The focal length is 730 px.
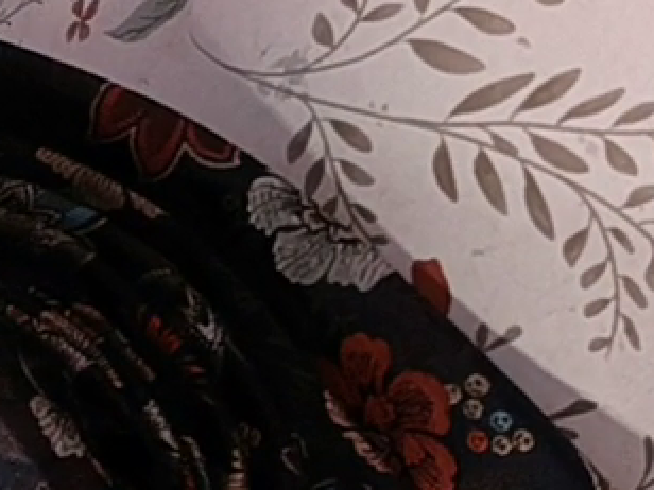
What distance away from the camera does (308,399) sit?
10.2 cm

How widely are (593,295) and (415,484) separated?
0.035 m

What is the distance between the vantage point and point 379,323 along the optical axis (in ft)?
0.335

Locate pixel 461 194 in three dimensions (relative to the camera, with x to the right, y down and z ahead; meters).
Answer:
(0.019, -0.007, 0.102)

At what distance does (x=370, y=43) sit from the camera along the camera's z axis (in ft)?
0.371

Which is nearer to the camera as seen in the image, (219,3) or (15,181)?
(15,181)

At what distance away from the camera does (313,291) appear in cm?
10.7

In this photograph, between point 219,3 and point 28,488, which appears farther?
point 219,3

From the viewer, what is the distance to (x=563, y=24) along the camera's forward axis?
3.71 inches

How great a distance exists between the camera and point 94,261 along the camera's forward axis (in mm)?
111

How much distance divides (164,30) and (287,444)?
89 mm

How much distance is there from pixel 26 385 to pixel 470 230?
0.204 feet

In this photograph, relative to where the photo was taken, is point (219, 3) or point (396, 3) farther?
point (219, 3)

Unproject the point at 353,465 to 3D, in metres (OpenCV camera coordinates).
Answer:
(0.003, 0.031, 0.098)

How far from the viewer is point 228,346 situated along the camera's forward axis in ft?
0.350

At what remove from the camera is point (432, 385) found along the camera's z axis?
0.097 meters

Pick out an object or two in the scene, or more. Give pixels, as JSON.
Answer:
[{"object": "coiled tie", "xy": [160, 370]}]

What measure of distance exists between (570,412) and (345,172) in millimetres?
50
